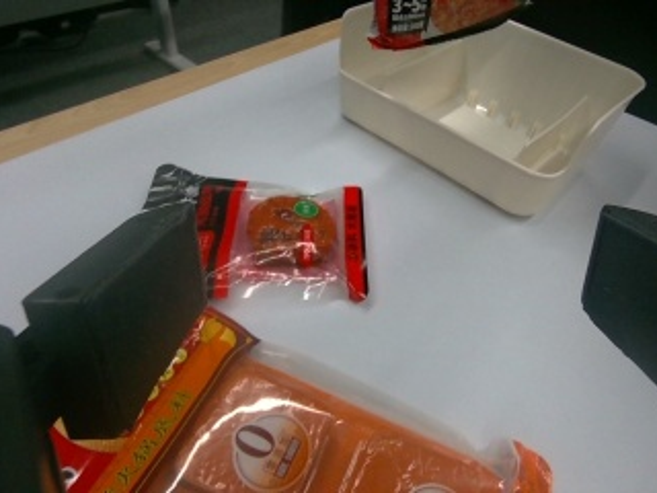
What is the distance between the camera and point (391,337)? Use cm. around 27 cm
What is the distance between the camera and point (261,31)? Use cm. around 208 cm
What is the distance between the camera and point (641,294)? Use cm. around 7 cm
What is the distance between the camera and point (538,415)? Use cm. around 24 cm
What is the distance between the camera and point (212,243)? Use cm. around 30 cm
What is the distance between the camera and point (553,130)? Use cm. around 34 cm
